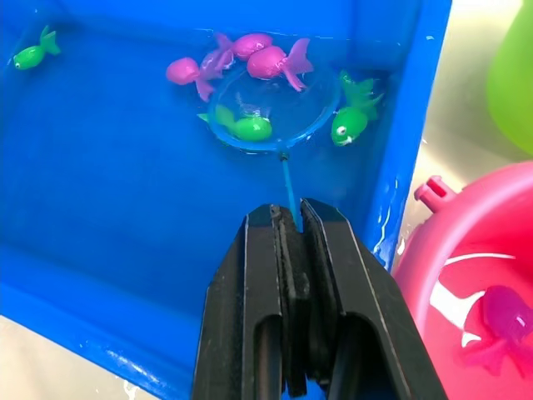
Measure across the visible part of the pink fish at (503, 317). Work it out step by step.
True size ≈ 3.9 cm
Endpoints: (497, 374), (507, 287)
Size in the image = √((507 - 497)² + (374 - 287)²) = 88 px
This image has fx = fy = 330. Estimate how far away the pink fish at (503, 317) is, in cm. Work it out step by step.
Distance = focal length × true size / size in the image = 330 × 3.9 / 88 = 14.6 cm
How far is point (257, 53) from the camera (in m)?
0.188
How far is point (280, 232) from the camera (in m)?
0.075
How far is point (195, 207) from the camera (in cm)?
18.2
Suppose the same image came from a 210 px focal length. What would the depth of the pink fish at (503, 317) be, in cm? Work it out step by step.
Distance = focal length × true size / size in the image = 210 × 3.9 / 88 = 9.3 cm
